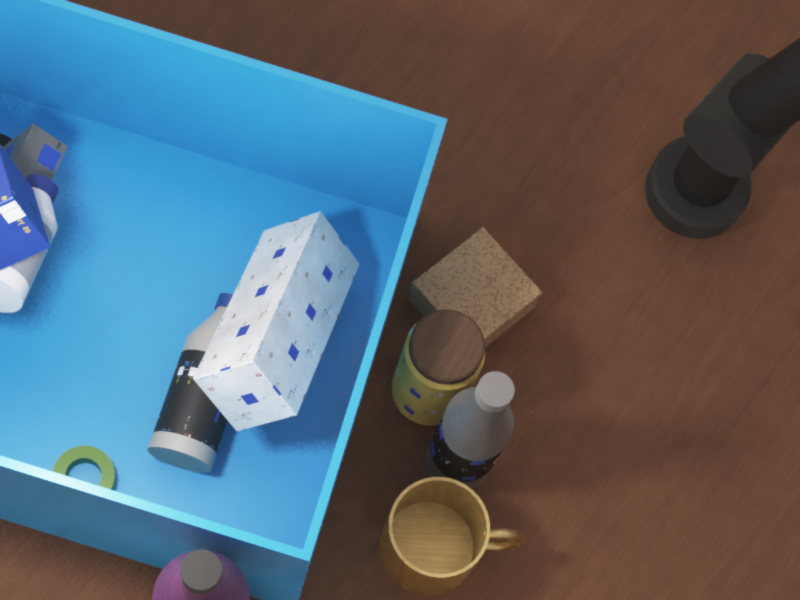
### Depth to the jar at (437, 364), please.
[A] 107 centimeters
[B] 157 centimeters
B

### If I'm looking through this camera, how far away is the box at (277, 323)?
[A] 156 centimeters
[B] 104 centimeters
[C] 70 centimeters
A

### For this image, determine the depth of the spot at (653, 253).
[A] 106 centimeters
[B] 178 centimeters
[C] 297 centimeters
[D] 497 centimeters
B

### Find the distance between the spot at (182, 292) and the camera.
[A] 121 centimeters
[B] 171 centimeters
B

